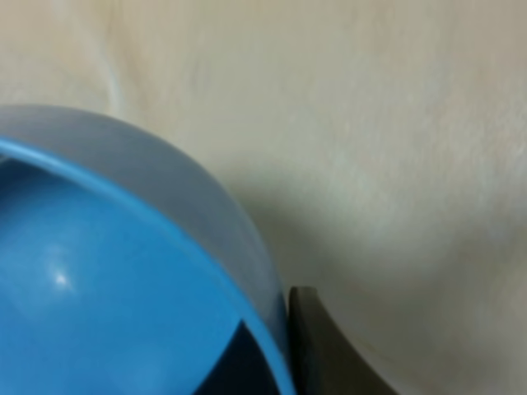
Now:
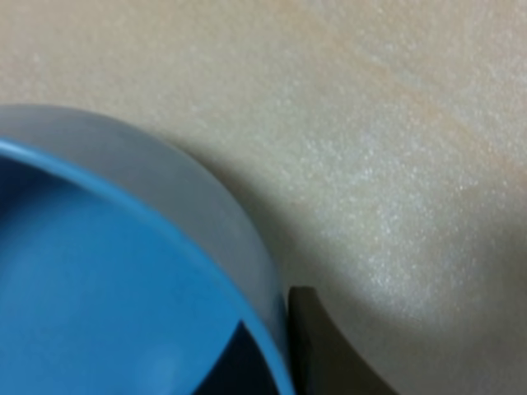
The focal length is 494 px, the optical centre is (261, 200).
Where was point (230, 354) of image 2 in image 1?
on the gripper
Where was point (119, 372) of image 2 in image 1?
out of view
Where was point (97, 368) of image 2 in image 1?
out of view
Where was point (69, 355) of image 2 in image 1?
out of view
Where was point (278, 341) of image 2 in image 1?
on the gripper
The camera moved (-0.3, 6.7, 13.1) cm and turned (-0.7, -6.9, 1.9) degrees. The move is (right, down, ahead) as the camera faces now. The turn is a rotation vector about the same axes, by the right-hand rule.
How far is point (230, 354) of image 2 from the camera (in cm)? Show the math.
Same point in image 1: it moves with the camera, so can't triangulate
Estimated depth ≈ 8.8 cm
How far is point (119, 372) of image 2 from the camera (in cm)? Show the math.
Same point in image 1: out of view, so can't triangulate
Estimated depth ≈ 14.1 cm
